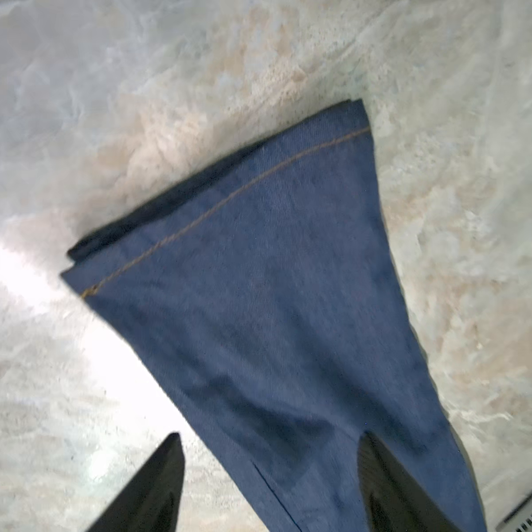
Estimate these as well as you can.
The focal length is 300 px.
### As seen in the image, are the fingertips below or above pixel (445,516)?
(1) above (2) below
(1)

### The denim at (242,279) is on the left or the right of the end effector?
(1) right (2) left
(2)

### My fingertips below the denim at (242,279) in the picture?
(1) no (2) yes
(2)

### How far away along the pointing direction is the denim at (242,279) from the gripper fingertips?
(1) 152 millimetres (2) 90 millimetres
(2)

